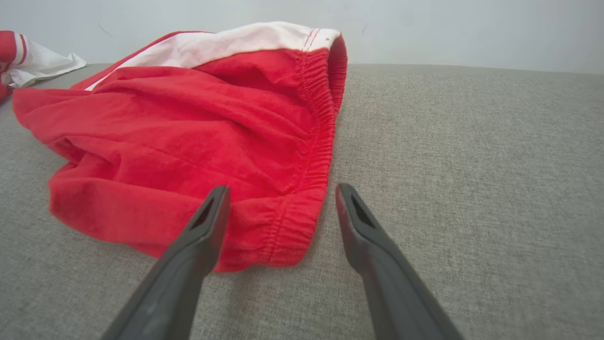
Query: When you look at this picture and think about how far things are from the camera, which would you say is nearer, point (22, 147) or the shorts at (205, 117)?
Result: shorts at (205, 117)
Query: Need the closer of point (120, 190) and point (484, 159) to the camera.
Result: point (120, 190)
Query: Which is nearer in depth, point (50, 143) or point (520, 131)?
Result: point (50, 143)
